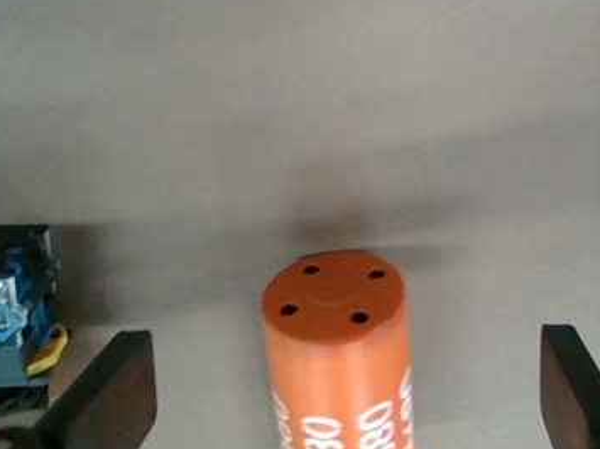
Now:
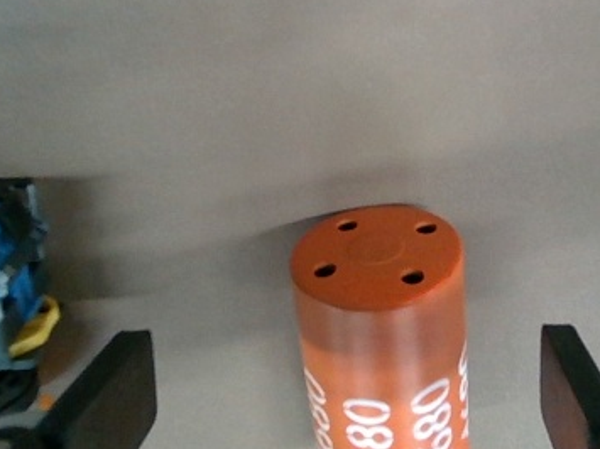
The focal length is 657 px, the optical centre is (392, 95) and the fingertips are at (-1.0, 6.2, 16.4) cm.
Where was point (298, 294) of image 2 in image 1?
[267, 328]
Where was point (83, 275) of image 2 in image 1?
[88, 304]
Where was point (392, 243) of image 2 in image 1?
[346, 287]
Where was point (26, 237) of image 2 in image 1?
[42, 275]
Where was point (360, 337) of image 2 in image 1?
[316, 367]
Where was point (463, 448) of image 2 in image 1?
out of view
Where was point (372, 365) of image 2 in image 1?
[327, 389]
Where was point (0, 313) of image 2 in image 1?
[21, 339]
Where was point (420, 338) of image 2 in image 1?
[366, 368]
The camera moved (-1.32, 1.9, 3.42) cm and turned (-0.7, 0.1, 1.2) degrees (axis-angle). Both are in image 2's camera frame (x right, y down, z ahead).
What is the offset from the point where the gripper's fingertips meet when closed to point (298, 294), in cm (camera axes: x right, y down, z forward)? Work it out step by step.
Match in image 1: (267, 328)
Lens distortion: small
Without the rotation = (267, 328) rotated by (0.7, -0.1, -1.2) degrees = (271, 322)
Disparity in y = 322 - 294 = 28 px
Pixels from centre = 322 - 95 = 227 px
Depth = (focal length * move down - pixels from centre * move ahead) / disparity = (657 * 1.9 - 227 * 3.42) / 28 = (1248.3 - 776.34) / 28 = 471.96 / 28 = 16.9 cm
Right of the camera = (x - centre x) * depth / focal length = (298 - 392) * 16.9 / 657 = -2.4 cm
Down from the camera = (y - centre y) * depth / focal length = (294 - 95) * 16.9 / 657 = 5.1 cm
Offset = (right, down, depth) - fingertips = (-2.4, 5.1, 16.9) - (-1.0, 6.2, 16.4) = (-1.4, -1.1, 0.5) cm
Between the fingers? maybe
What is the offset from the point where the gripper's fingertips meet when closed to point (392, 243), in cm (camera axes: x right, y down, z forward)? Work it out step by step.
Match in image 1: (346, 287)
Lens distortion: small
Without the rotation = (346, 287) rotated by (0.7, -0.1, -1.2) degrees = (349, 279)
Disparity in x = 349 - 392 = -43 px
Pixels from centre = 349 - 392 = -43 px
Depth = (focal length * move right - pixels from centre * move ahead) / disparity = (657 * (-1.32) - (-43) * 3.42) / (-43) = (-867.24 - (-147.06)) / (-43) = -720.18 / (-43) = 16.7 cm
Right of the camera = (x - centre x) * depth / focal length = (392 - 392) * 16.7 / 657 = 0.0 cm
Down from the camera = (y - centre y) * depth / focal length = (243 - 95) * 16.7 / 657 = 3.8 cm
Offset = (right, down, depth) - fingertips = (0.0, 3.8, 16.7) - (-1.0, 6.2, 16.4) = (1.0, -2.4, 0.3) cm
Between the fingers? no
